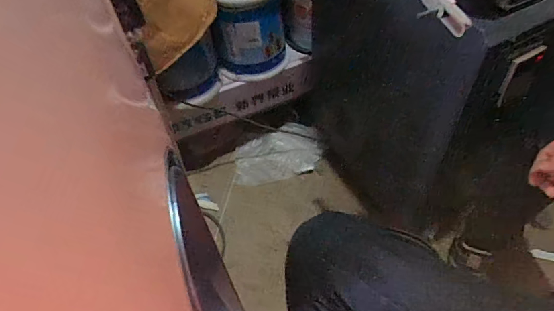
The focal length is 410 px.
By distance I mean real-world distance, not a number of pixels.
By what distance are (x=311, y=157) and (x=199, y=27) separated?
0.56 meters

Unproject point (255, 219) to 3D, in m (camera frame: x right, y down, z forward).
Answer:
(-0.064, 0.189, 1.202)

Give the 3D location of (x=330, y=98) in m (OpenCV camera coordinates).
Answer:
(0.169, -0.182, 1.291)

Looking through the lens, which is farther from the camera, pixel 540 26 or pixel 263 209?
pixel 263 209

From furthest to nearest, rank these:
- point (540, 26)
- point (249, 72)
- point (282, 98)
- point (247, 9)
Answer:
1. point (282, 98)
2. point (249, 72)
3. point (247, 9)
4. point (540, 26)

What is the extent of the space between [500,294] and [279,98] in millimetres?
871

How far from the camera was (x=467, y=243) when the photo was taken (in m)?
1.00

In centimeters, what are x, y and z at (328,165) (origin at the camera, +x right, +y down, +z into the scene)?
(17.0, 3.4, 132.8)

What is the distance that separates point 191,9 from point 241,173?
1.779 feet

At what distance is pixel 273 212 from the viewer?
1224mm

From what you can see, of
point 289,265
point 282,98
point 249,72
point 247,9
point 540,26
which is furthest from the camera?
point 282,98

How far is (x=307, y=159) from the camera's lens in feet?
4.33

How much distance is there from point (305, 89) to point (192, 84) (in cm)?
34.7

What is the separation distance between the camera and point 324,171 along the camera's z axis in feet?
4.33

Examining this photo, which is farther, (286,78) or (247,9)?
(286,78)

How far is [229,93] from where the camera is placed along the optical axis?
1.17m

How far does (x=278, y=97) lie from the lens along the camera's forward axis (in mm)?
1249

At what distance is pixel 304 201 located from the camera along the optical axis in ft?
4.16

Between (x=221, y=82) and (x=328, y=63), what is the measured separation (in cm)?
32.9

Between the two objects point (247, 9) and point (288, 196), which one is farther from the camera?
point (288, 196)

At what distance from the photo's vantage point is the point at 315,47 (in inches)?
47.25

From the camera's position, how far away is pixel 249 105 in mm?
1239

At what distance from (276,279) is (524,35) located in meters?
0.80
